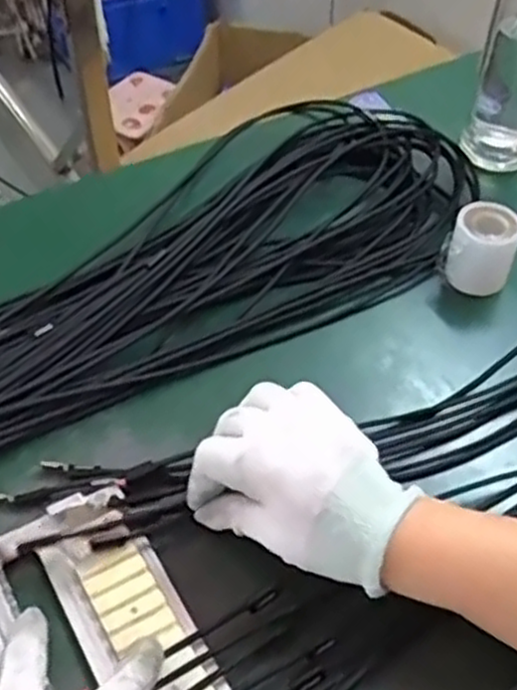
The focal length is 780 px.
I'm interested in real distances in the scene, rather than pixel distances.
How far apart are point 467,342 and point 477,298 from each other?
46mm

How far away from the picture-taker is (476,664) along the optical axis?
387 millimetres

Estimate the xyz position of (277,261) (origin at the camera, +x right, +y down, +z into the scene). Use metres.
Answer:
(0.015, -0.061, 0.586)

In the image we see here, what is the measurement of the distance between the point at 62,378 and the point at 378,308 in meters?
0.229

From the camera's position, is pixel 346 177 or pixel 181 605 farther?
pixel 346 177

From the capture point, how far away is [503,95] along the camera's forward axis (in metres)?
0.664

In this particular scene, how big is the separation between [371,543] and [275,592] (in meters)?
0.071

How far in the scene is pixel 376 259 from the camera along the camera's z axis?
0.599 meters

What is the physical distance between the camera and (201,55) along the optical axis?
1752mm

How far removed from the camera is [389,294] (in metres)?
0.579

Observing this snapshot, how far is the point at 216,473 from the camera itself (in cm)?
41.4

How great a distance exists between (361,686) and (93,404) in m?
0.237

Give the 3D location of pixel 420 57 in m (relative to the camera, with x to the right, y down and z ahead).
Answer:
(0.305, -0.538, 1.474)

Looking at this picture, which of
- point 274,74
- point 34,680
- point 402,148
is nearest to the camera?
point 34,680

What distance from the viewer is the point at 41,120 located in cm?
147.7

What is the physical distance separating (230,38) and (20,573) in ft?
4.989

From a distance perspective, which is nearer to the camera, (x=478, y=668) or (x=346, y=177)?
(x=478, y=668)

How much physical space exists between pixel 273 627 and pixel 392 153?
0.429m

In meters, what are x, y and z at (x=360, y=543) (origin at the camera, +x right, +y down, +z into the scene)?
(0.050, 0.098, 0.377)

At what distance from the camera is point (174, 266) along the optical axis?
1.845ft

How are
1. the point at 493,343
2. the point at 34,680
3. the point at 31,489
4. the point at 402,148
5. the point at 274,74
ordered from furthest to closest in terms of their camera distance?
the point at 274,74
the point at 402,148
the point at 493,343
the point at 31,489
the point at 34,680

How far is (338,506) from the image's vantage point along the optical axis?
381 millimetres

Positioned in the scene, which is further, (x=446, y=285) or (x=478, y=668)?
(x=446, y=285)
